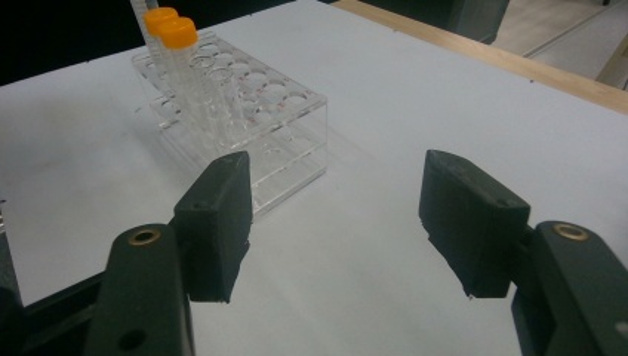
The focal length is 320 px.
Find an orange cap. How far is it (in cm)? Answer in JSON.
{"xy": [175, 30], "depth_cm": 18.3}
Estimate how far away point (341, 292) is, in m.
0.20
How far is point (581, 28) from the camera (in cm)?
216.0
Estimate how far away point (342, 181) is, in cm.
26.5
